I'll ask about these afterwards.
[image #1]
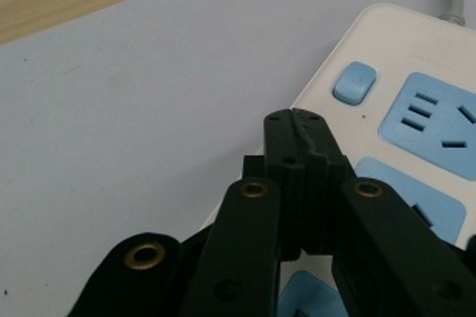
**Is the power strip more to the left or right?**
right

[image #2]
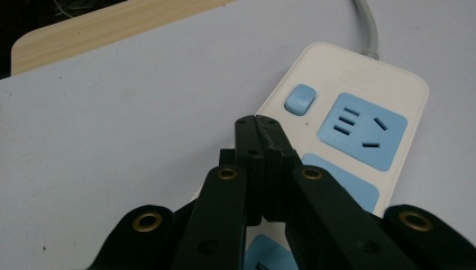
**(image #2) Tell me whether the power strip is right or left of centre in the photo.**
right

